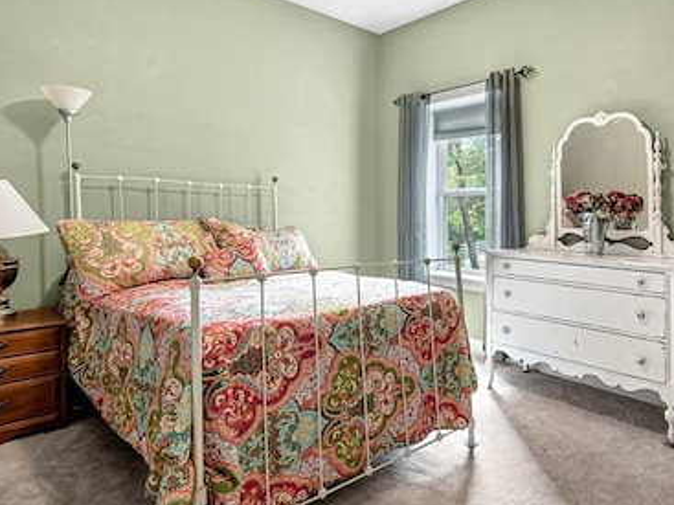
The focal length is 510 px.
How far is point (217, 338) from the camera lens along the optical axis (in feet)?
5.41

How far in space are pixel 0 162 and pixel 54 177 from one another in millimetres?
256

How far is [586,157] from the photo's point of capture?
3024mm

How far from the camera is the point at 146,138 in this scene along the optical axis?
3442mm

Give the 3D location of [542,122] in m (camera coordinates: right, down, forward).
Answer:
(1.42, -0.90, 3.29)

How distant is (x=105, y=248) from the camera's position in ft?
9.07

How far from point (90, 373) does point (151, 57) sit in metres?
2.04

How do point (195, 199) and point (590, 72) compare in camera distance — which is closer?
point (590, 72)

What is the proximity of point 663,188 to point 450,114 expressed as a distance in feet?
5.84

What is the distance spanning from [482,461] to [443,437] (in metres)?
0.21

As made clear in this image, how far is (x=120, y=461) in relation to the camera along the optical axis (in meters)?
2.48

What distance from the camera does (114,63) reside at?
330 centimetres

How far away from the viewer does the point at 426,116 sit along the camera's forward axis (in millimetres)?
4075

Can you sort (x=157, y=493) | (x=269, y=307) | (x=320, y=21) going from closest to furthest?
(x=157, y=493) < (x=269, y=307) < (x=320, y=21)

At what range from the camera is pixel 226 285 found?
2.72 m

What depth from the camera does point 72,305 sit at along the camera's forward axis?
2.81 metres

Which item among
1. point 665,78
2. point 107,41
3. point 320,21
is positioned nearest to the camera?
point 665,78

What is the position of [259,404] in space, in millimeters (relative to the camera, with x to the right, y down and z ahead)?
(-238, 491, 1729)

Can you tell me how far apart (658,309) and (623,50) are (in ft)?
5.23

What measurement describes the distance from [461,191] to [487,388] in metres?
1.62

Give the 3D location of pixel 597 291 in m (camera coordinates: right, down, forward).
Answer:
(1.39, 0.20, 2.55)

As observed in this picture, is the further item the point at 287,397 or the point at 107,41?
the point at 107,41
